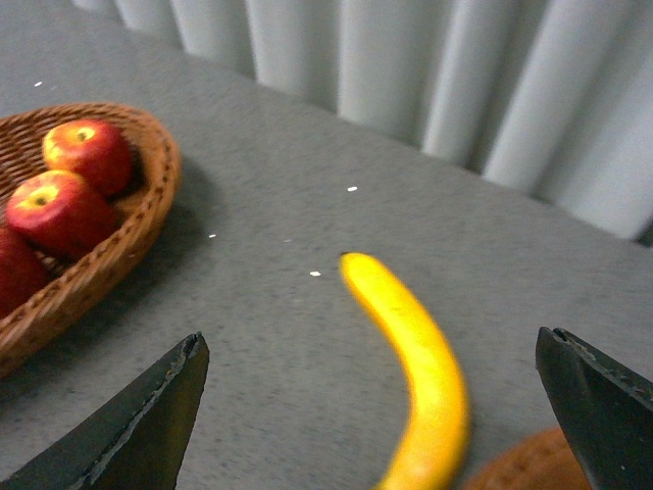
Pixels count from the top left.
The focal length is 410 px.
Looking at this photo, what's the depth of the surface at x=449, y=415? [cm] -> Maybe 23.8 cm.
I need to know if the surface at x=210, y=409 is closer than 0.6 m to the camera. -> yes
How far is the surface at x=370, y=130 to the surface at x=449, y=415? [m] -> Around 0.350 m.
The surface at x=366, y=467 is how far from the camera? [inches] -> Looks like 10.1 in.
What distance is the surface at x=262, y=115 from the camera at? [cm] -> Roughly 51.1 cm from the viewpoint.
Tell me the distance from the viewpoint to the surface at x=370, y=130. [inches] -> Around 19.3 in.
